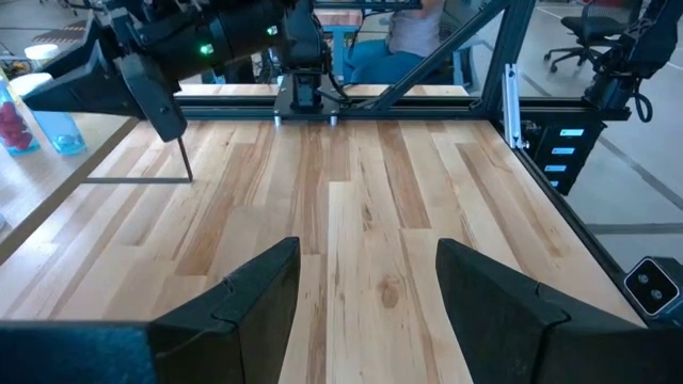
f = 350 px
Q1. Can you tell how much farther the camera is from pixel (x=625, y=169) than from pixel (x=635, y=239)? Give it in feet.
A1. ~1.5 feet

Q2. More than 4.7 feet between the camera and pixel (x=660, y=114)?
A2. Yes

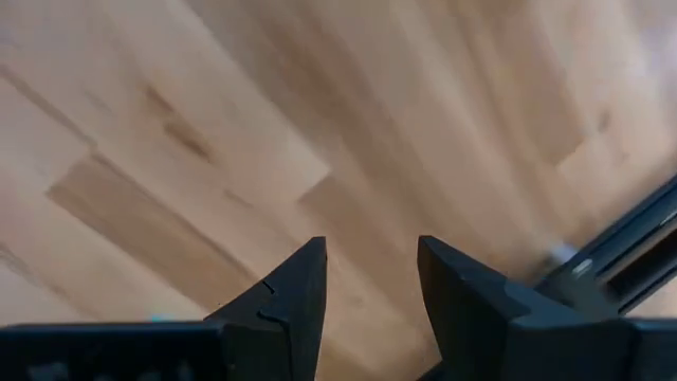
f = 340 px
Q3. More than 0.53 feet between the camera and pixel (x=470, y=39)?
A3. Yes

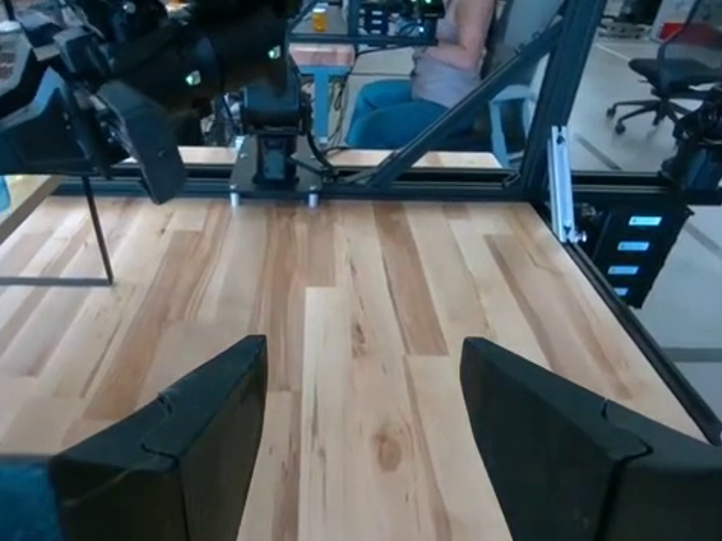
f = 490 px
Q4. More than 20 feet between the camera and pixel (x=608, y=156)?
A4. No

